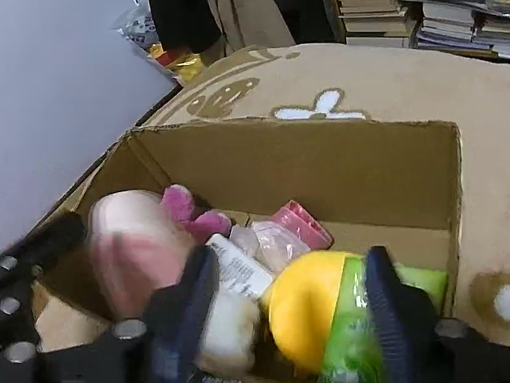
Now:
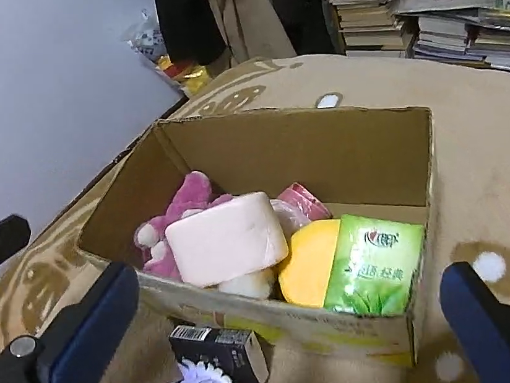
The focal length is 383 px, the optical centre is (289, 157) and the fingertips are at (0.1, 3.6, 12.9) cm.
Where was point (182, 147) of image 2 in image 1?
[161, 157]
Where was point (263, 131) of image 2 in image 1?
[254, 142]
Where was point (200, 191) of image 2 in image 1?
[181, 208]
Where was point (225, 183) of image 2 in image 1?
[211, 197]
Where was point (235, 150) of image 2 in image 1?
[222, 162]
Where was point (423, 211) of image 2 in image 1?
[443, 237]
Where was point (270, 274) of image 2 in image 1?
[257, 314]
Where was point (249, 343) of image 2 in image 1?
out of view
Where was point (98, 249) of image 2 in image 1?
[66, 278]
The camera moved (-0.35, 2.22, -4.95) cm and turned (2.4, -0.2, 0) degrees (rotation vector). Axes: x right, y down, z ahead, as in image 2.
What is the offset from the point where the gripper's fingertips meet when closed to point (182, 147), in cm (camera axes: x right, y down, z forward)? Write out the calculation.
In image 1: (161, 157)
Lens distortion: small
Without the rotation = (161, 157) rotated by (-2.4, 0.2, 0) degrees = (162, 173)
Shift in y = 173 - 147 = 26 px
Pixels from centre = 173 - 157 = 16 px
Depth = (focal length * move down - pixels from centre * move ahead) / shift = (383 * 2.22 - 16 * (-4.95)) / 26 = (850.26 - (-79.2)) / 26 = 929.46 / 26 = 35.7 cm
Right of the camera: about -10.3 cm
Down from the camera: about -1.0 cm
Offset = (right, down, depth) - fingertips = (-10.3, -1.0, 35.7) - (0.1, 3.6, 12.9) = (-10.4, -4.6, 22.8) cm
Between the fingers? no
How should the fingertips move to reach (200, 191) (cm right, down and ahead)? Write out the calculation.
In image 1: (181, 208)
Lens distortion: small
Without the rotation = (181, 208) rotated by (-2.4, 0.2, 0) degrees = (182, 224)
Shift in y = 224 - 191 = 33 px
Pixels from centre = 224 - 157 = 67 px
Depth = (focal length * move down - pixels from centre * move ahead) / shift = (383 * 2.22 - 67 * (-4.95)) / 33 = (850.26 - (-331.65)) / 33 = 1181.91 / 33 = 35.8 cm
Right of the camera = (x - centre x) * depth / focal length = (200 - 289) * 35.8 / 383 = -8.3 cm
Down from the camera = (y - centre y) * depth / focal length = (191 - 157) * 35.8 / 383 = 3.2 cm
Offset = (right, down, depth) - fingertips = (-8.3, 3.2, 35.8) - (0.1, 3.6, 12.9) = (-8.4, -0.4, 22.9) cm
Between the fingers? no
